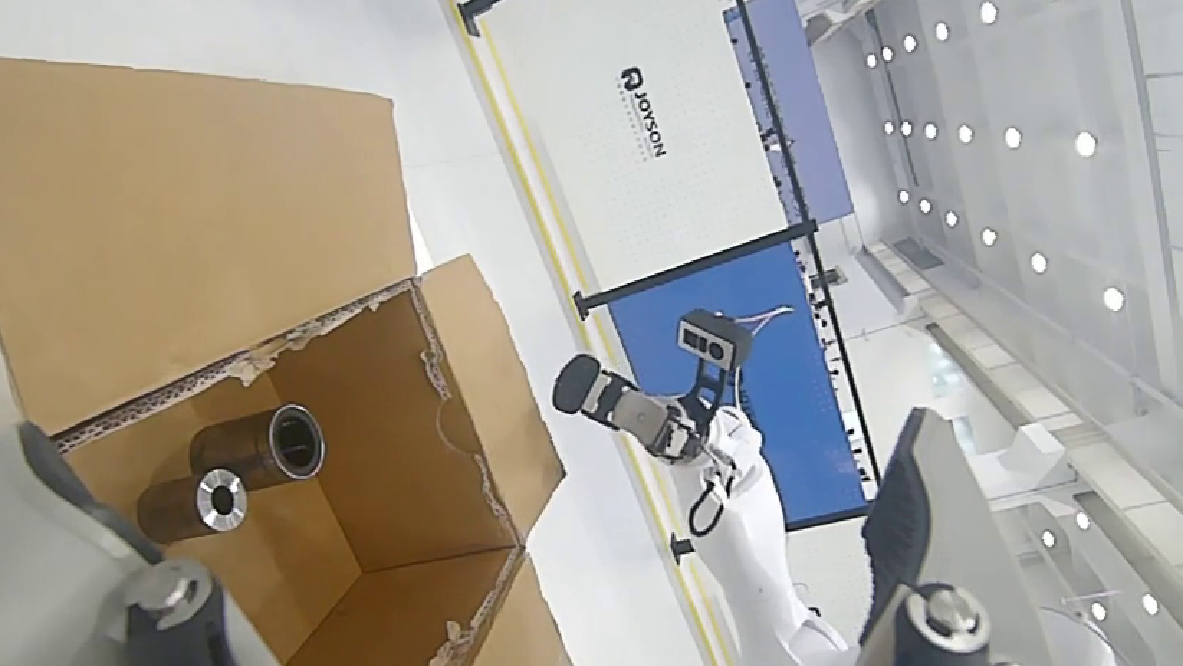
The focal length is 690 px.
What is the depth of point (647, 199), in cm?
303.2
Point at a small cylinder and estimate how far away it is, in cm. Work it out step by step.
Pixel: (268, 445)
Opposite edges: (191, 468), (322, 435)
Size in the image = sqrt((322 - 191)^2 + (468 - 435)^2) = 135 px
Real size ≈ 8.5 cm
Depth = focal length * real size / size in the image = 690 * 8.5 / 135 = 43.4 cm
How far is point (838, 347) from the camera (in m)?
3.066
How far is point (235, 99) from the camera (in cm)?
30.0
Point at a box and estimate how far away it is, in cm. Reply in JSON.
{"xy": [186, 251], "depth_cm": 27.7}
